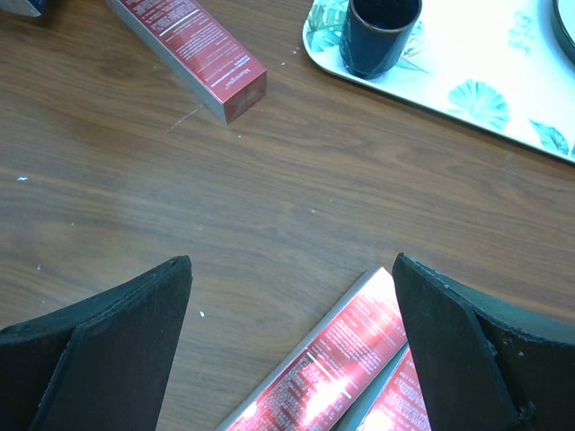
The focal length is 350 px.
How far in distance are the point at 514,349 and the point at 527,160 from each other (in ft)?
1.261

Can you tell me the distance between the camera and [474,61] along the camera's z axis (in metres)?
0.391

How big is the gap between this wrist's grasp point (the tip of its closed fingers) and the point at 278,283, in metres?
0.180

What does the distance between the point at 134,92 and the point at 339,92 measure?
213 mm

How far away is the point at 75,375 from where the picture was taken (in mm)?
74

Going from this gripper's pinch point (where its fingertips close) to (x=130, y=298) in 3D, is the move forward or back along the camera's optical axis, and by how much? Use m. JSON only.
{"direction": "back", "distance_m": 0.051}

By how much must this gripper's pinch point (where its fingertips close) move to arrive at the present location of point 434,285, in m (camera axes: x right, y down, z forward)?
(0.043, 0.002, -0.044)

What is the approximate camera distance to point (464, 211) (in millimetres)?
356

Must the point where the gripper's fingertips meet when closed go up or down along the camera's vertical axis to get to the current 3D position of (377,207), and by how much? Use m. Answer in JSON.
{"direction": "up", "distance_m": 0.031}

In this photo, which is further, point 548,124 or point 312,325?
point 548,124

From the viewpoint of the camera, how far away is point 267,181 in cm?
34.7

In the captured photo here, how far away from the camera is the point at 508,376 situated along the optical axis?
68 mm

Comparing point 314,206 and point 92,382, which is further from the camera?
point 314,206

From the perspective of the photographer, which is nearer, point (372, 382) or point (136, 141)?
point (372, 382)

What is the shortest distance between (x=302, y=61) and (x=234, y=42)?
8.2 cm

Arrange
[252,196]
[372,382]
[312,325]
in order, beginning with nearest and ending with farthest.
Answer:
[372,382] < [312,325] < [252,196]

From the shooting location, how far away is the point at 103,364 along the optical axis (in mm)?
84

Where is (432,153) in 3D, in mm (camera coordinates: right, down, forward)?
(144, -70, 368)

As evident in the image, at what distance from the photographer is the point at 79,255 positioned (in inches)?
12.48

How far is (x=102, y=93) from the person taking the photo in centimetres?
35.6

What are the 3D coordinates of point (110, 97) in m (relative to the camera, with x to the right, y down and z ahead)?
(-0.187, -0.126, 0.355)

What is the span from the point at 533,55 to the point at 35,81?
0.539 meters

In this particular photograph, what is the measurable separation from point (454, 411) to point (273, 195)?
27.0cm

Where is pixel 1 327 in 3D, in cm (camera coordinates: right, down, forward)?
(-25.1, 9.1, 29.9)

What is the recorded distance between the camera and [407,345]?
284 mm

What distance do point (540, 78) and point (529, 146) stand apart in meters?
0.087

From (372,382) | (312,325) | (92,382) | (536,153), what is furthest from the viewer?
(536,153)
